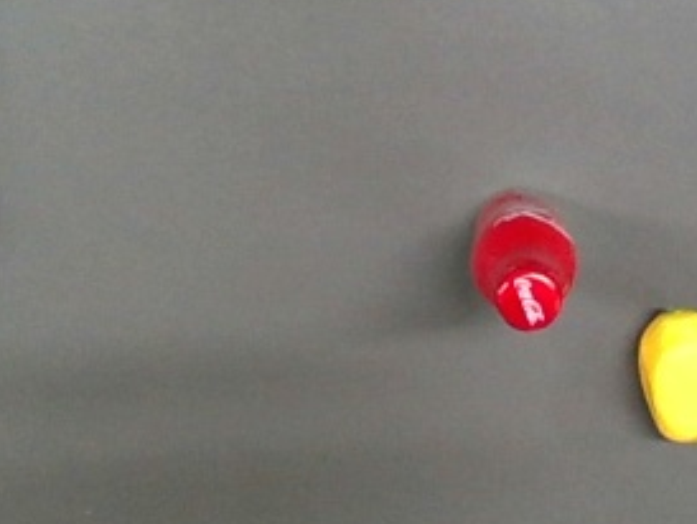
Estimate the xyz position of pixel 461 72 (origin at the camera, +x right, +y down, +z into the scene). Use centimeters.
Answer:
(6.6, -11.0, 56.6)

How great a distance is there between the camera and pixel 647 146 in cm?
55.8

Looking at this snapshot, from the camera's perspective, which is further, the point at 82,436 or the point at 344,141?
the point at 82,436

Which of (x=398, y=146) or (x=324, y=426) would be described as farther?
(x=324, y=426)

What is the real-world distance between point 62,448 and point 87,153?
0.616 feet

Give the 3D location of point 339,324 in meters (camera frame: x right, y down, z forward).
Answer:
(-0.004, 0.038, 0.604)

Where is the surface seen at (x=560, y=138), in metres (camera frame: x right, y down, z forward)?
(0.125, -0.073, 0.565)

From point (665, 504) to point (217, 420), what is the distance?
285 millimetres

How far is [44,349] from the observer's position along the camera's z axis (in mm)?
633

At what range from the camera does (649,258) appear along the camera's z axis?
570 mm

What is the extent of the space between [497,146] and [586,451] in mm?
198

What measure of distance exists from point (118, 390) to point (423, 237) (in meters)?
0.213

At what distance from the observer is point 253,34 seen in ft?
1.898

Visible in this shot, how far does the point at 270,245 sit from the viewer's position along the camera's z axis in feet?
1.971

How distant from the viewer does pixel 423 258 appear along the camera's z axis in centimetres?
58.9

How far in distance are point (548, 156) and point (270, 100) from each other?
0.166 meters

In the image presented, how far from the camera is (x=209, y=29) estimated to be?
1.908ft

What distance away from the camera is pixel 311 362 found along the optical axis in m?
0.611

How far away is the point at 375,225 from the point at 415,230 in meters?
0.024

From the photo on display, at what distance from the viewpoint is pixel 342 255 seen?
0.596 m

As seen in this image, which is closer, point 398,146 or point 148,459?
point 398,146
